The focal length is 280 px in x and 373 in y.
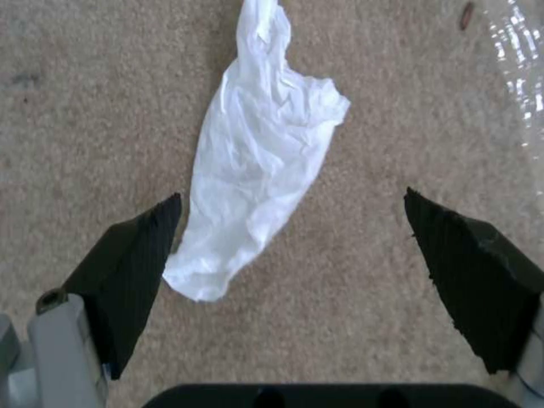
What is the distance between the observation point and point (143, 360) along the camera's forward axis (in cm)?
15.3

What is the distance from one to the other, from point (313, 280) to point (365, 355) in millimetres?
47

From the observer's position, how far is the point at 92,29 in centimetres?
16.9

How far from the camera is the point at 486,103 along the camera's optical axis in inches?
7.37

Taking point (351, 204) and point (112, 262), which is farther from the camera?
point (351, 204)

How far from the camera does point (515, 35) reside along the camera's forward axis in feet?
0.620

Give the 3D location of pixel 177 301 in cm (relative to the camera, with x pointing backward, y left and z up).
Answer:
(-16.1, 5.6, -4.4)

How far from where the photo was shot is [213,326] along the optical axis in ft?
0.520

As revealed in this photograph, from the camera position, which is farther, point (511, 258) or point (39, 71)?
point (39, 71)

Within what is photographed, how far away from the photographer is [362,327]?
17.0 cm

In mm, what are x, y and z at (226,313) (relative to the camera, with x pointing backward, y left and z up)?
(-162, 27, -49)

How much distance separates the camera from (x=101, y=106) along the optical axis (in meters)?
0.167

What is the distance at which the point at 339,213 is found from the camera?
0.577 ft

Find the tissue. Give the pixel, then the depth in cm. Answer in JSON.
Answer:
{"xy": [255, 164], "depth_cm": 16.2}

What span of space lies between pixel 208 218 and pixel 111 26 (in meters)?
0.108

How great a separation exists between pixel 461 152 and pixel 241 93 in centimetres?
15.0

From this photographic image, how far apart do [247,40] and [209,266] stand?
0.099 metres
